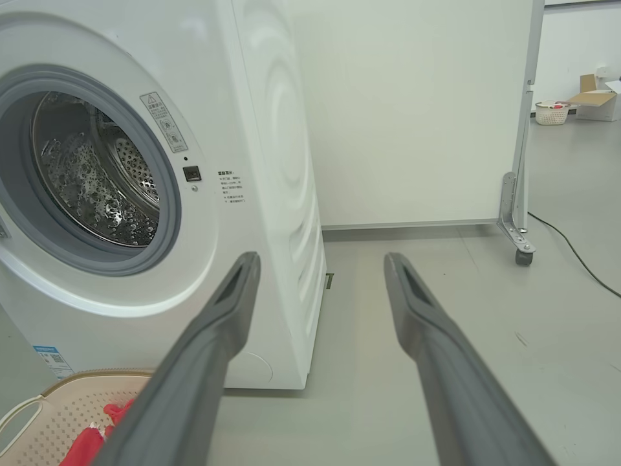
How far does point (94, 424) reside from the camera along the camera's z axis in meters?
0.56

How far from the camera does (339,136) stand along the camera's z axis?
953mm

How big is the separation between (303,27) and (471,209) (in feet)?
2.40

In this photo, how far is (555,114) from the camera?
2.36m

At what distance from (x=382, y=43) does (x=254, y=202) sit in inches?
26.04

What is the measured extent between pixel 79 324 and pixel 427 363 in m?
0.69

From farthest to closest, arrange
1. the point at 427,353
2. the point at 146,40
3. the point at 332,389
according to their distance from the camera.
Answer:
1. the point at 332,389
2. the point at 146,40
3. the point at 427,353

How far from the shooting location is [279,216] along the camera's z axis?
0.49m

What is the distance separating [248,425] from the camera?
570 millimetres

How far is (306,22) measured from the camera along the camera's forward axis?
0.82 meters

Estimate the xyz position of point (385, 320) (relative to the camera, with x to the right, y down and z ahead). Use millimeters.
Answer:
(180, 213, 770)

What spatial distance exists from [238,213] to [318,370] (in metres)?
0.41

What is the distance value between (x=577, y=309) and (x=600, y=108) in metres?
2.46

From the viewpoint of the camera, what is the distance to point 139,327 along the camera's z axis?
0.56 metres

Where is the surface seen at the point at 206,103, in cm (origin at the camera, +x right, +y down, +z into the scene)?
(-12.1, -15.0, 36.5)

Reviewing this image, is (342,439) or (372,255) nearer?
(342,439)

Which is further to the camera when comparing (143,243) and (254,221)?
(143,243)

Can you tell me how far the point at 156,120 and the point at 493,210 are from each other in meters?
0.98

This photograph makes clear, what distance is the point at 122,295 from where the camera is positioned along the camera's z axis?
21.68 inches

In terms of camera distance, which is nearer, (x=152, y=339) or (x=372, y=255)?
(x=152, y=339)

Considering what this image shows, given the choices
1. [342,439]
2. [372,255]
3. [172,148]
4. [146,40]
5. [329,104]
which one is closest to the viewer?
[146,40]

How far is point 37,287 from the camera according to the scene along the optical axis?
541 millimetres

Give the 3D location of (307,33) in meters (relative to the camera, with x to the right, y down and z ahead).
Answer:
(-0.008, -0.529, 0.831)
